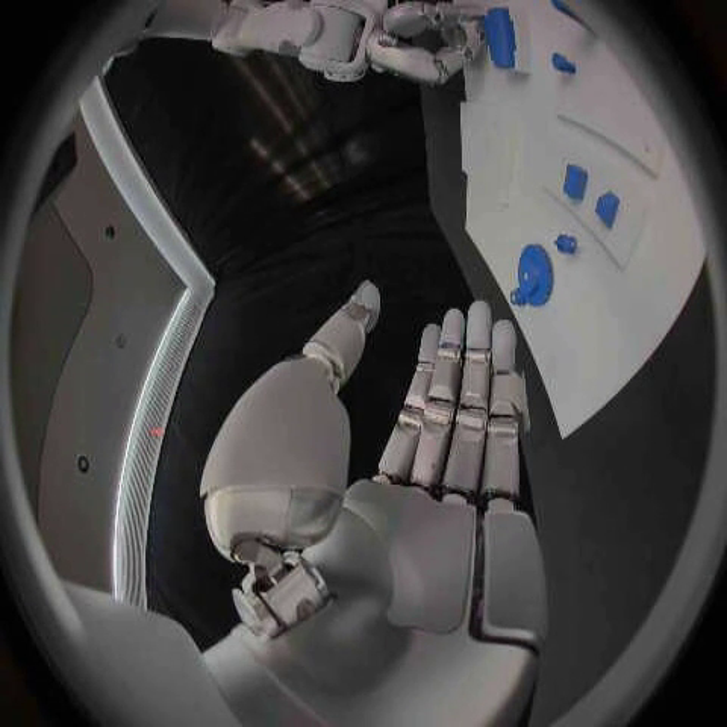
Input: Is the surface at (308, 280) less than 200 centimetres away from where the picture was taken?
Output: yes
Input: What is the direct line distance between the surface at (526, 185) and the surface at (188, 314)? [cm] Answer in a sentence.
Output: Going straight from the surface at (526, 185) to the surface at (188, 314) covers 210.7 centimetres.
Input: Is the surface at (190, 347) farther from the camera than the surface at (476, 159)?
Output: yes
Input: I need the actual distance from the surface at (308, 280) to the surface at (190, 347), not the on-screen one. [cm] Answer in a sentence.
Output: The direct distance between the surface at (308, 280) and the surface at (190, 347) works out to 123.2 centimetres.
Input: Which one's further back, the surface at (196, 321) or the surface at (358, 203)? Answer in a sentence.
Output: Comparing the surface at (358, 203) and the surface at (196, 321), the more distant object is the surface at (196, 321).
